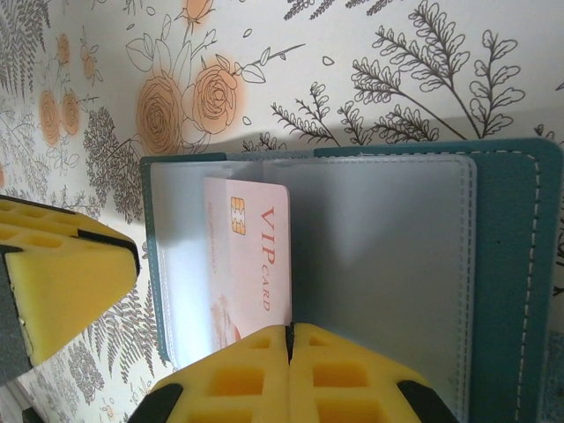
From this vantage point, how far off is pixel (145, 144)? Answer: 17.1 centimetres
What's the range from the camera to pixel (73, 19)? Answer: 20.3 centimetres
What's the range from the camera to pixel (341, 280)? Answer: 9.8 centimetres
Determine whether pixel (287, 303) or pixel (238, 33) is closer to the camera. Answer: pixel (287, 303)
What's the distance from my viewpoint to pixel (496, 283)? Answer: 7.5 centimetres
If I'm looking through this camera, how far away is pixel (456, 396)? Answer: 8.3 centimetres
